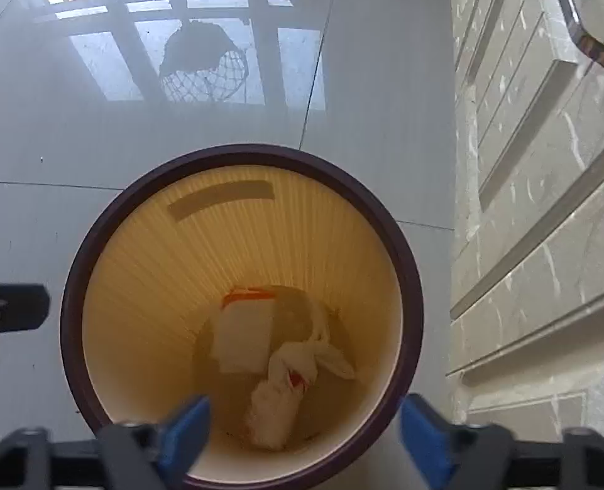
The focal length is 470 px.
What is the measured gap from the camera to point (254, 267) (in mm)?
482

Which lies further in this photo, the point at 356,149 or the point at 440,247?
the point at 356,149

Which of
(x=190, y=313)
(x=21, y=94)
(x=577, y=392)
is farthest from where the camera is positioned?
(x=21, y=94)

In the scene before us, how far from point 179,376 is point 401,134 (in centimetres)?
44.5

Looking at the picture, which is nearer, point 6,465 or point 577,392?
point 6,465

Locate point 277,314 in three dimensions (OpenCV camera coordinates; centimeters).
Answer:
(-2.7, 7.5, 50.3)

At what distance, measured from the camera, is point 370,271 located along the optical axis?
0.36 meters

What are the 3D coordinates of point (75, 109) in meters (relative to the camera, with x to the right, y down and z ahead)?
(-0.391, -0.242, 0.720)

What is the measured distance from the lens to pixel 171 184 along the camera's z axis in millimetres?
346

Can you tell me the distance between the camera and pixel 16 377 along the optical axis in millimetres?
543

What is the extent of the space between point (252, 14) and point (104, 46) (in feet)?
0.94

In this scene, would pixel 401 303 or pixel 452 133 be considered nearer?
pixel 401 303

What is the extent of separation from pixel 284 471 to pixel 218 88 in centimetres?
60.1

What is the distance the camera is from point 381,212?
0.32 m

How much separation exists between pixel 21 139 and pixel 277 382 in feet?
2.03

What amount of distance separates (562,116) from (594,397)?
0.17 meters

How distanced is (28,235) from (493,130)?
2.105 feet

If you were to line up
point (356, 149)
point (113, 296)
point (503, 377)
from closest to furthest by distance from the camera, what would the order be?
point (503, 377)
point (113, 296)
point (356, 149)

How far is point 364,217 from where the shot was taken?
32.6cm

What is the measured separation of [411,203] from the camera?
61.1 cm

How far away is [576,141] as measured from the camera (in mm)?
223

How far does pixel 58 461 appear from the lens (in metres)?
0.07

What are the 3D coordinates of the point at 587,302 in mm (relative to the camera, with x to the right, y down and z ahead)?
(135, 24, 190)
